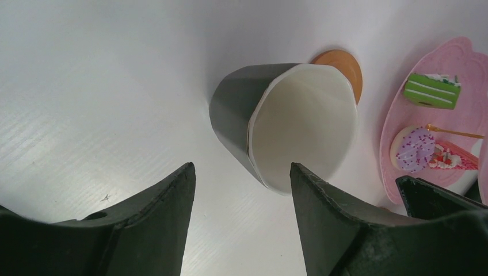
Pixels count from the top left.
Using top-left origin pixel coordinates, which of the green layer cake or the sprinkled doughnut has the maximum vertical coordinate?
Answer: the sprinkled doughnut
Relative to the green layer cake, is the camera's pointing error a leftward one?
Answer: yes
